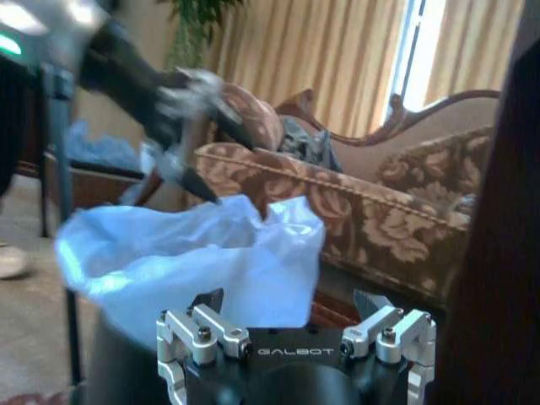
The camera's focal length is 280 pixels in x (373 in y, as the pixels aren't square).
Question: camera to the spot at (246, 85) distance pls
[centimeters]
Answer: The camera is 271 centimeters from the spot at (246, 85).

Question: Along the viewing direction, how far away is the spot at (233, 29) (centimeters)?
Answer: 270 centimeters or so.

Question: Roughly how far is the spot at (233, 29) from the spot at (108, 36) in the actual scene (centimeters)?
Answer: That's roughly 270 centimeters.

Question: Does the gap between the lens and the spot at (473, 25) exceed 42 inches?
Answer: yes

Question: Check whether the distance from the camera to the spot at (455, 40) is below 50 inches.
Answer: no

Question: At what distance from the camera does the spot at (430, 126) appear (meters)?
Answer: 1.62 meters, roughly.

